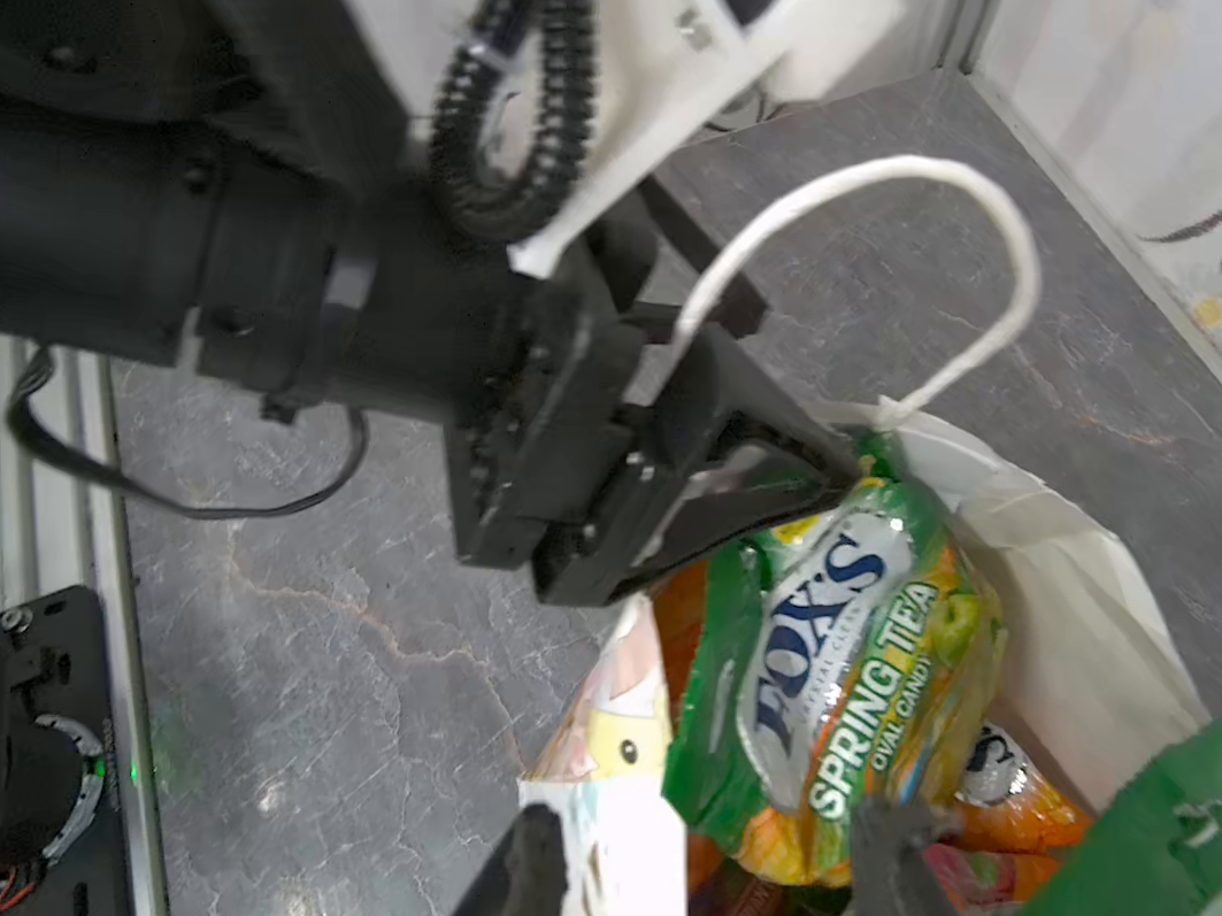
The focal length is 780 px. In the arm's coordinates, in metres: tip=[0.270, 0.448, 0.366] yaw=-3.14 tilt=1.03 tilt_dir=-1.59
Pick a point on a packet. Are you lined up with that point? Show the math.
Packet: at (845, 672)
Where the gripper would land if lowered vertically: (677, 884)
Error right in the picture: about 0.049 m
Error up in the picture: about 0.051 m
Picture right, in the arm's axes = (cos(yaw), sin(yaw)) = (cos(-3.14), sin(-3.14)) = (-1.000, -0.002)
Picture up, in the arm's axes = (-sin(yaw), cos(yaw)) = (0.002, -1.000)
Move = error right * picture right + error up * picture up = 0.049 * (-1.000, -0.002) + 0.051 * (0.002, -1.000) = (-0.049, -0.051) m
Goal = tip + move = (0.270, 0.448) + (-0.049, -0.051) = (0.221, 0.397) m
Length of the move = sqrt((-0.049)^2 + (-0.051)^2) = 0.071 m
Lined up (within 0.02 m)? 0.071 >= 0.02, so no
